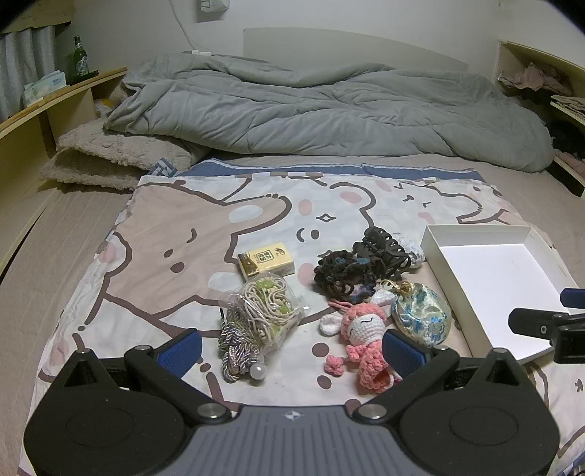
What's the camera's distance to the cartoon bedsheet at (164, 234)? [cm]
It's roughly 47.3 centimeters from the lens.

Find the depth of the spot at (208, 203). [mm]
That's 534 millimeters.

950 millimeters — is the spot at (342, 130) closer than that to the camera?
yes

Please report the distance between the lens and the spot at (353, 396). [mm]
Roughly 276 millimeters from the viewpoint.

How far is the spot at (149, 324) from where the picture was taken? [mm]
336 millimeters from the camera.

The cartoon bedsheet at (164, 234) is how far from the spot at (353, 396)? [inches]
Around 16.5 inches.

